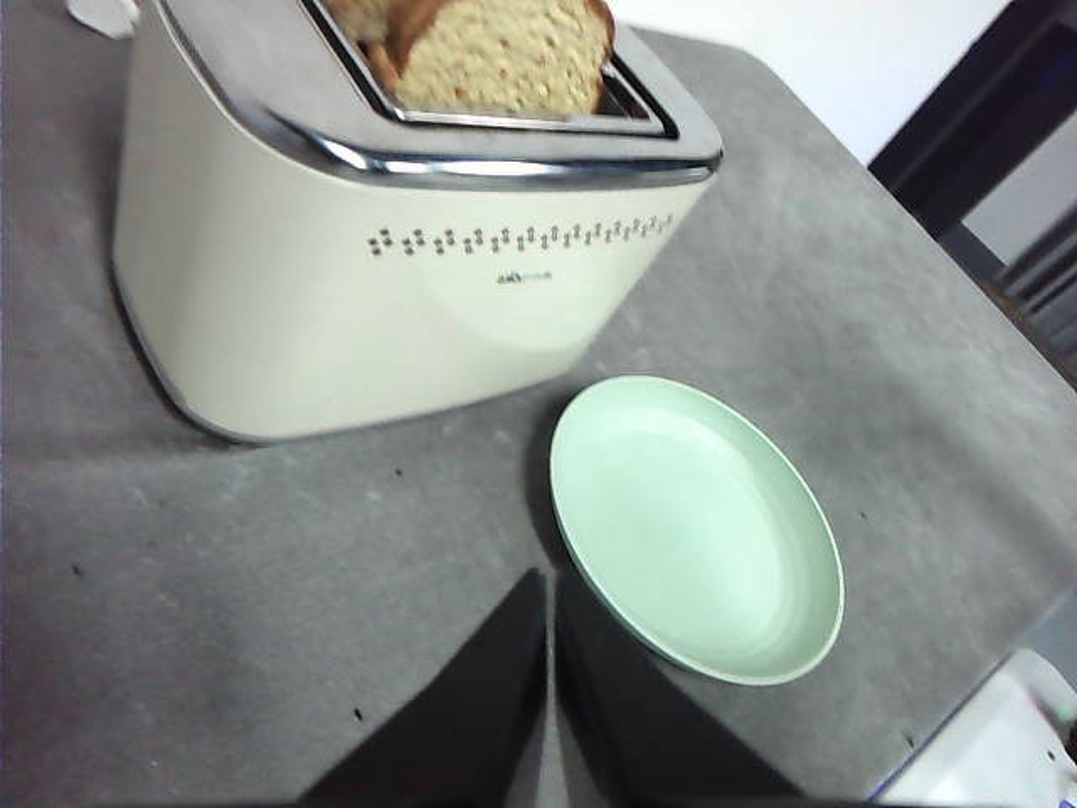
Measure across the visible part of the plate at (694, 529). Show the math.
True size ≈ 19.8 cm
Edges: (570, 406), (821, 657)
Apparent size = √((821 − 570)² + (657 − 406)²) = 355 px
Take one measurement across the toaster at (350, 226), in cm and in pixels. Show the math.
True size ≈ 25.4 cm
Edges: (119, 206), (657, 253)
Apparent size = √((657 − 119)² + (253 − 206)²) = 540 px
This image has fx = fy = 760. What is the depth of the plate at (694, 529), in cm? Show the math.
Depth = focal length × true size ÷ apparent size = 760 × 19.8 ÷ 355 = 42.4 cm
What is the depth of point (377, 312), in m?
0.307
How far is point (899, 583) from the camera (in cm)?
53.6
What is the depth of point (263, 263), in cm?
27.4
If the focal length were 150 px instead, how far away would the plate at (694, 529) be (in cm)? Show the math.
Depth = focal length × true size ÷ apparent size = 150 × 19.8 ÷ 355 = 8.4 cm
